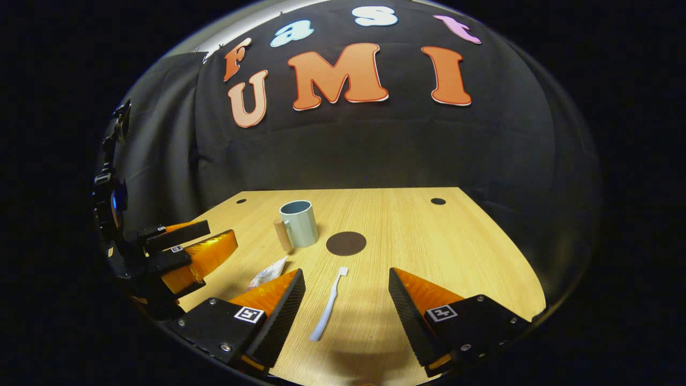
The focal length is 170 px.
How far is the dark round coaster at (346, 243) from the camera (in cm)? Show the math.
Real size ≈ 9.0 cm
Edge pixels: (326, 243), (365, 243)
Size in the image = 365 - 326 = 39 px
Depth = focal length × real size / size in the image = 170 × 9.0 / 39 = 39.2 cm
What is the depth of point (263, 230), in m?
0.457
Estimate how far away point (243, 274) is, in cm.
28.6
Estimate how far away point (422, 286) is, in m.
0.102
